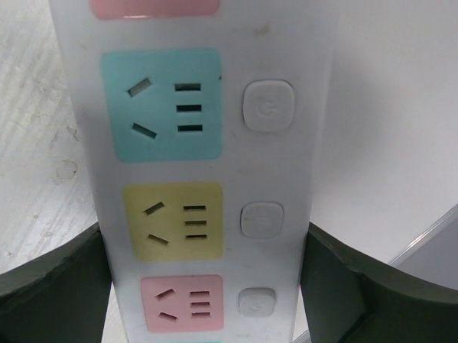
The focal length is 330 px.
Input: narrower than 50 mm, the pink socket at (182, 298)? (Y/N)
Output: Y
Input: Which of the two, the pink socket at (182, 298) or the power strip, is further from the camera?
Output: The pink socket is more distant.
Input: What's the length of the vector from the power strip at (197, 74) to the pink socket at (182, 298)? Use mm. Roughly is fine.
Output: Estimated: 82 mm.
